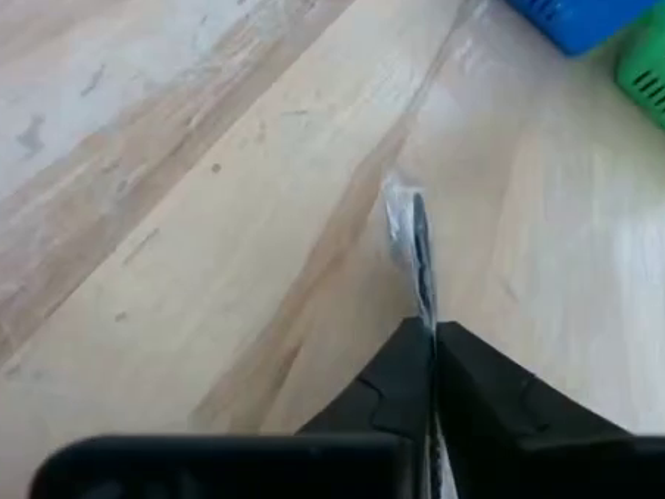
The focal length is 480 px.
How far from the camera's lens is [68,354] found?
0.302 feet

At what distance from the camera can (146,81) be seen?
0.127 m

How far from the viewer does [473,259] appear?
6.07 inches

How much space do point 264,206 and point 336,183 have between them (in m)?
0.026

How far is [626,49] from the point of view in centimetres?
30.3

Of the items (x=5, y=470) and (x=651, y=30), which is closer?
(x=5, y=470)

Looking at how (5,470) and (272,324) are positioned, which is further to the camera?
(272,324)

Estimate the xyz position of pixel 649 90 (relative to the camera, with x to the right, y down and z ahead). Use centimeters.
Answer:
(20.8, -10.4, 29.4)

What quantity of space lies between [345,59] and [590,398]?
0.472 ft

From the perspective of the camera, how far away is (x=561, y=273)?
0.175 m

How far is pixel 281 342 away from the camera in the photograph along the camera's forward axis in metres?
0.112

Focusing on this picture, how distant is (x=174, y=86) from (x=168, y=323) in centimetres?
6.5

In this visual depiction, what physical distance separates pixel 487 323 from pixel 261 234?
0.074m

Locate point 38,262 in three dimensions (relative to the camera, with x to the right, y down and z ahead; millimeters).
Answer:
(-55, 3, 97)

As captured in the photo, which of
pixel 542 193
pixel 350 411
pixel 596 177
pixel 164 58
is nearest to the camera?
pixel 350 411

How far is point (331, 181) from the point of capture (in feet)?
0.462

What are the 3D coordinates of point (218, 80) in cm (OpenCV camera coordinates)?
(-3.1, -4.7, 13.8)

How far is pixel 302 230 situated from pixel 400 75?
0.088 metres

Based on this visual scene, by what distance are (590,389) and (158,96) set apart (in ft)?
0.523

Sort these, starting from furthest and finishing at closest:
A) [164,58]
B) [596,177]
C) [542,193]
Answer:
1. [596,177]
2. [542,193]
3. [164,58]

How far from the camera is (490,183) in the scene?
17.9 centimetres

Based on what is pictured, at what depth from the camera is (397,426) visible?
0.060m

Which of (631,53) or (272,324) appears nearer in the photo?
(272,324)
